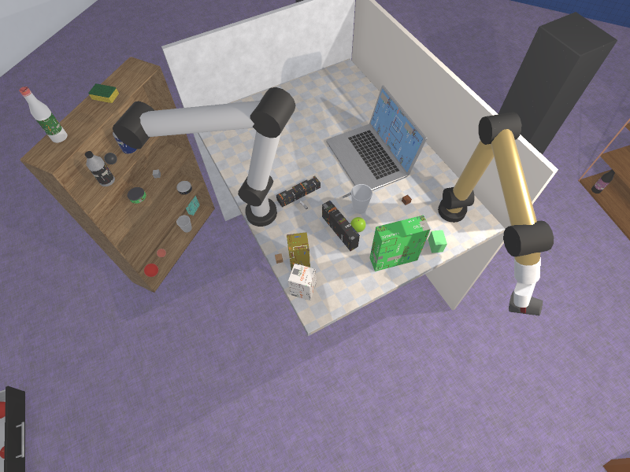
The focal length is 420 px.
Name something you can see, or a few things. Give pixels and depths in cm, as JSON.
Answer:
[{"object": "laptop", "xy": [379, 145], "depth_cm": 187.7}, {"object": "box", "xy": [298, 249], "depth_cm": 141.1}]

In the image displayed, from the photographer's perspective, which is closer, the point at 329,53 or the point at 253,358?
the point at 329,53

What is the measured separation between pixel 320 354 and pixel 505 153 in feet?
4.973

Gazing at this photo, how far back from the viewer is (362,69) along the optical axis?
2.191 metres

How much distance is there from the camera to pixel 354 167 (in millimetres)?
1816

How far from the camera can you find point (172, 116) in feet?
3.959

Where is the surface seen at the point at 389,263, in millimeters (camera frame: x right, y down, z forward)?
(271, 99, 1547)

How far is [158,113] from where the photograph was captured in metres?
1.219

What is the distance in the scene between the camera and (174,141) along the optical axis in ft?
7.658

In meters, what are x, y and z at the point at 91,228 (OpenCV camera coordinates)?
(-1.029, -0.034, 1.954)

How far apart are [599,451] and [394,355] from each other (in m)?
1.061

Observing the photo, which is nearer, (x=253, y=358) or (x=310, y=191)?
(x=310, y=191)

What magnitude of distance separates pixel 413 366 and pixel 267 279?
96.5cm

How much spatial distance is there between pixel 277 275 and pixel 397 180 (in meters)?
0.653

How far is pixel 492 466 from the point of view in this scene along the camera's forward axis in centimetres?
203.4

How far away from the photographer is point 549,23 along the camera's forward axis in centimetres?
199.3

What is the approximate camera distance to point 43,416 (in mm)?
2180

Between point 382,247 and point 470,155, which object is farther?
point 470,155
